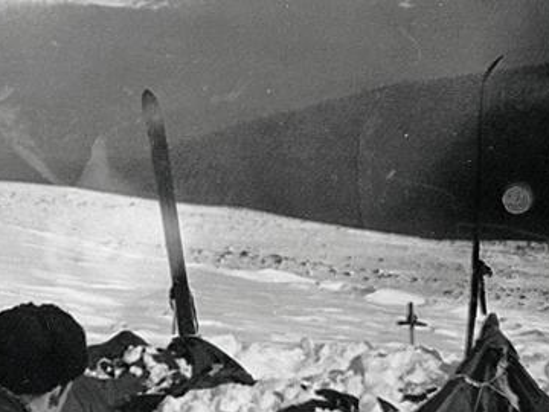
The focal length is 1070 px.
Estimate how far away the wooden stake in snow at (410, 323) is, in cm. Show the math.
Endpoints: (409, 301), (413, 345)
True size ≈ 18.0 cm
Size in the image = √((413 - 409)² + (345 - 301)²) = 44 px
Depth = focal length × true size / size in the image = 1070 × 18.0 / 44 = 437.7 cm
